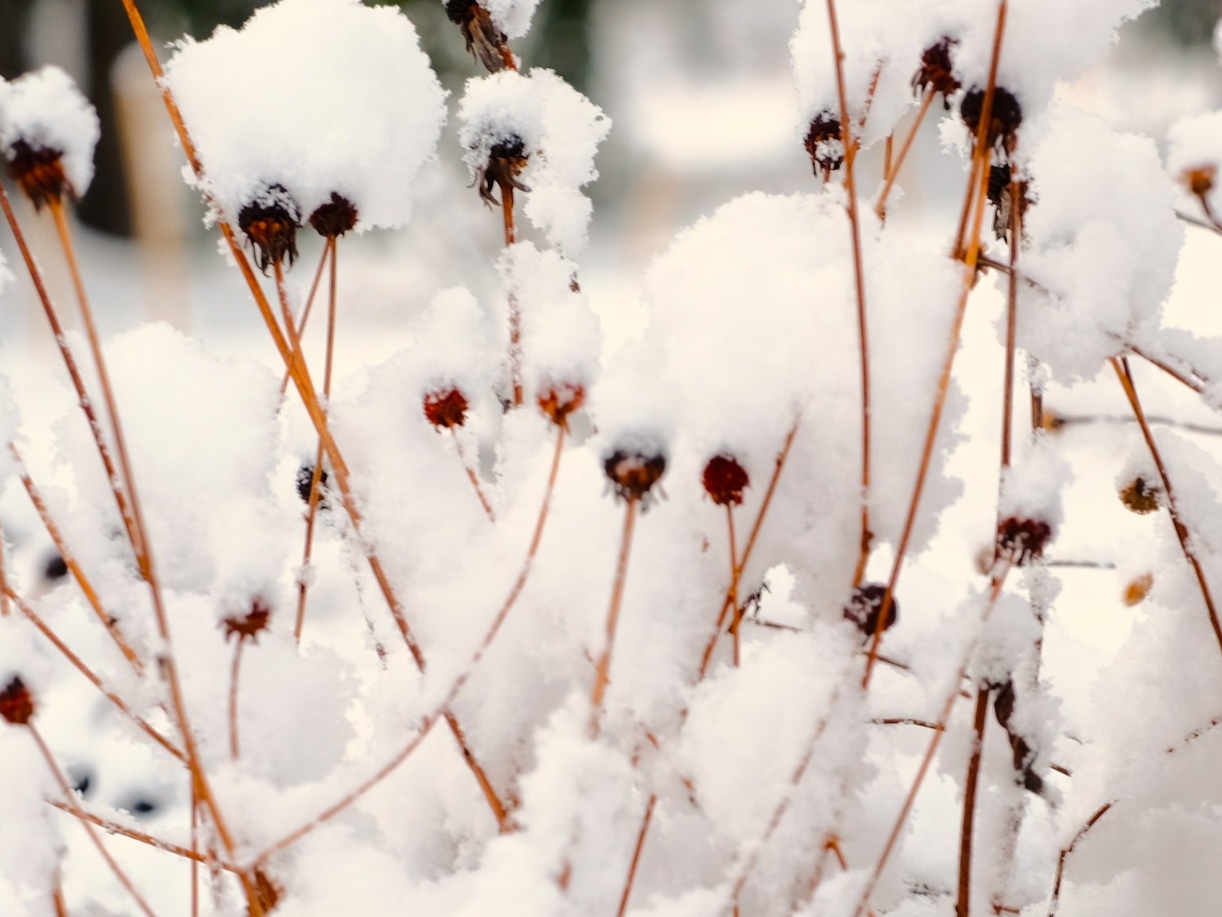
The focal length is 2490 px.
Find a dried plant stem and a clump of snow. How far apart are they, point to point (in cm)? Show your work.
Dried plant stem: at (841, 138), depth ≈ 71.8 cm
Clump of snow: at (313, 107), depth ≈ 67.6 cm
Offset in the image plane ≈ 14.3 cm
Depth offset = 71.8 - 67.6 = 4.2 cm
Total distance = sqrt(offset in the image plane^2 + depth offset^2) = sqrt(14.3^2 + 4.2^2) = 14.9 cm
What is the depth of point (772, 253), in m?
0.720
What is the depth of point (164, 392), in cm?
75.1
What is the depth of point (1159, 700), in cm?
79.5
